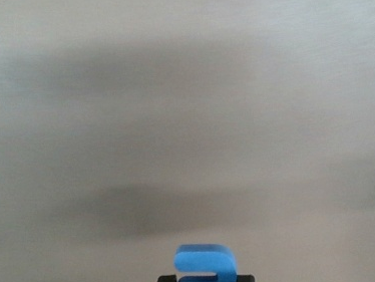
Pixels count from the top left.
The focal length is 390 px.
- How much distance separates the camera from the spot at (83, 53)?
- ~252 mm
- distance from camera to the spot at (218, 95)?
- ~249 mm
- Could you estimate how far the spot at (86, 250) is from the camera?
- ~285 mm
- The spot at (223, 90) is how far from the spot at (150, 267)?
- ~138 mm
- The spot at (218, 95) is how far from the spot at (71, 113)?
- ~96 mm
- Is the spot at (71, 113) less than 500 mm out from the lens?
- yes
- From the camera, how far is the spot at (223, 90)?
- ~248 mm
